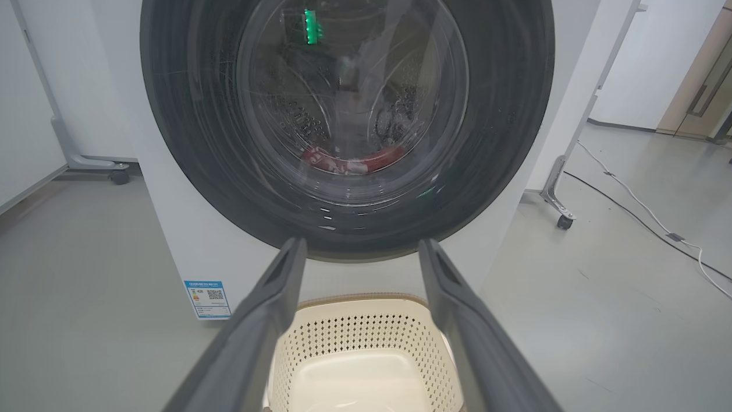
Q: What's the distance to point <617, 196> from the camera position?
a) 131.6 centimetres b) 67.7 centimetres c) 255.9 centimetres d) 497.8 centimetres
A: a) 131.6 centimetres
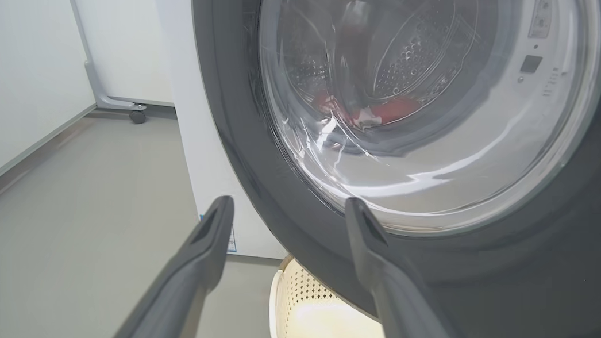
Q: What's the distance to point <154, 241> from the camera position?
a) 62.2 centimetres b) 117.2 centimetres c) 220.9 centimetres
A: a) 62.2 centimetres
